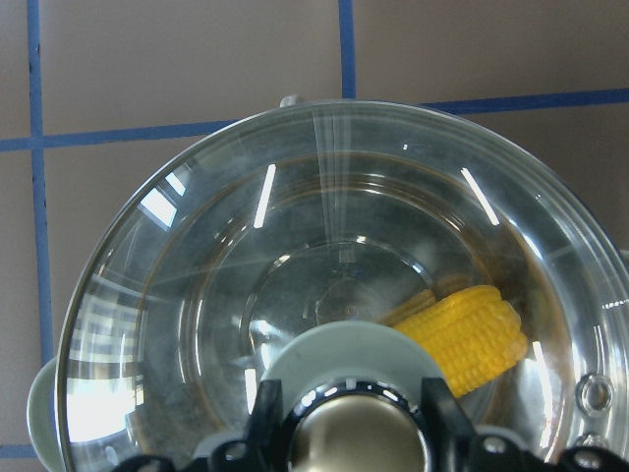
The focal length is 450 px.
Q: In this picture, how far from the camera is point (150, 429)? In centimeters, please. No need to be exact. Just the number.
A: 24
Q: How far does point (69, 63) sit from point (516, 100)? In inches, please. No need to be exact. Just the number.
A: 13
